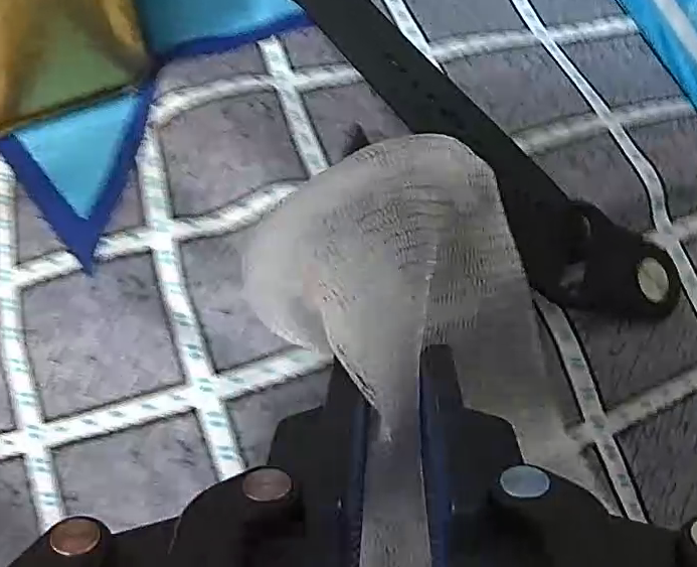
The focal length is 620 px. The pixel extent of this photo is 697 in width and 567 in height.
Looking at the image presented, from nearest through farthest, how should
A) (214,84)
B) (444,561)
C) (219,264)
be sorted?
(444,561)
(219,264)
(214,84)

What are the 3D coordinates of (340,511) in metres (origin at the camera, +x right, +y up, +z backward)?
(-0.001, -0.031, -0.080)

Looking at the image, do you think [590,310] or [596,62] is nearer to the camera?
[590,310]

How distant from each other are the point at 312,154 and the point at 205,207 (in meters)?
0.03

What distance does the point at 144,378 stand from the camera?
0.13 metres

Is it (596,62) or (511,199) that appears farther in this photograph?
(596,62)

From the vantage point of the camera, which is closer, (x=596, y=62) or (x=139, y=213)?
(x=139, y=213)

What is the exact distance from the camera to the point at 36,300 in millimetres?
135

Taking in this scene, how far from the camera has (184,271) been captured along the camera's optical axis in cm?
14.0

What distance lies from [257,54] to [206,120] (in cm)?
2.6

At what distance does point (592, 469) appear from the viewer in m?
0.13

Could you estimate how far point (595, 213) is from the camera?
0.15 meters

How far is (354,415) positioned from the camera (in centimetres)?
10.0

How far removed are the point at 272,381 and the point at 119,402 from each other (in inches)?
1.37

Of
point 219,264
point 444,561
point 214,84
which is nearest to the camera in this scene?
point 444,561

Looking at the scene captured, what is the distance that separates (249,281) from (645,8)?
155 mm

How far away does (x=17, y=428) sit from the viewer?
12.5 centimetres

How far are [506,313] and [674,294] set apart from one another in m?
0.05

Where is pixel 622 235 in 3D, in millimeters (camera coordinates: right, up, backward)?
(70, 11, -148)

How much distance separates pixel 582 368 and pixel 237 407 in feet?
0.26

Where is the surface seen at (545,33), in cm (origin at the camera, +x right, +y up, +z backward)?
(6.3, 7.9, -17.8)

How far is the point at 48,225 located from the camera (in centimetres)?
14.4

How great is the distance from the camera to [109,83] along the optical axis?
0.511ft
